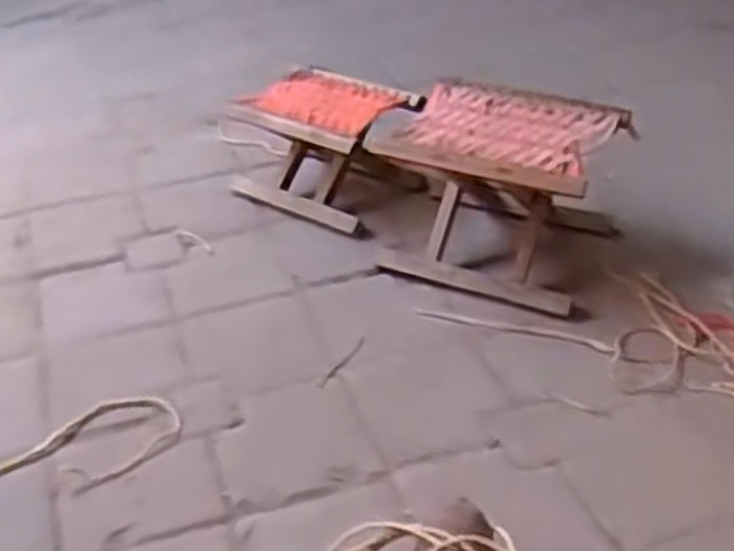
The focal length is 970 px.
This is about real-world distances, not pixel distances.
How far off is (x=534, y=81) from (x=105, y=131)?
95.2 cm

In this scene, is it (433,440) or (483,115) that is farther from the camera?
(483,115)

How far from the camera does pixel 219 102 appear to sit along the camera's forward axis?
2189mm

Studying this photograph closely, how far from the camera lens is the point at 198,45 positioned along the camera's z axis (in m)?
2.530

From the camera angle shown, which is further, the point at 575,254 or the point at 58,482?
the point at 575,254

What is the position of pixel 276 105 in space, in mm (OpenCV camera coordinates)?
(-160, -302, 1699)

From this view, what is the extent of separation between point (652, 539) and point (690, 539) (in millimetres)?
44

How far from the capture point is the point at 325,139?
1642mm

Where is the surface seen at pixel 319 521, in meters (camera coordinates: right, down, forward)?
(-0.057, 0.294, 1.174)

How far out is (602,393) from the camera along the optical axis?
1358mm

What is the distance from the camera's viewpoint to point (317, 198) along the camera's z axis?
5.753ft

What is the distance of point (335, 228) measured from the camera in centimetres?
173.3

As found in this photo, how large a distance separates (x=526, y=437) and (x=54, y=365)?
679 millimetres

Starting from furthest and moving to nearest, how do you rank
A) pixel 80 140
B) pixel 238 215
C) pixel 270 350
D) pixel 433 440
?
pixel 80 140 > pixel 238 215 > pixel 270 350 > pixel 433 440

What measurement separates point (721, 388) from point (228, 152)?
1051 millimetres

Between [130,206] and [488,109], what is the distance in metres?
0.714

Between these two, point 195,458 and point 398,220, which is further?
point 398,220

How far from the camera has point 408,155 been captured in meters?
1.490

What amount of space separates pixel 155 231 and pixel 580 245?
752mm

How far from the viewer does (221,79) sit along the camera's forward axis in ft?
7.628

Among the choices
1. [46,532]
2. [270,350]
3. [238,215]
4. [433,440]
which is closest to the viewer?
[46,532]

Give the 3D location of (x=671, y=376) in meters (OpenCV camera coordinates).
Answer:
(0.426, 0.140, 1.395)

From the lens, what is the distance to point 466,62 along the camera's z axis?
7.297 ft
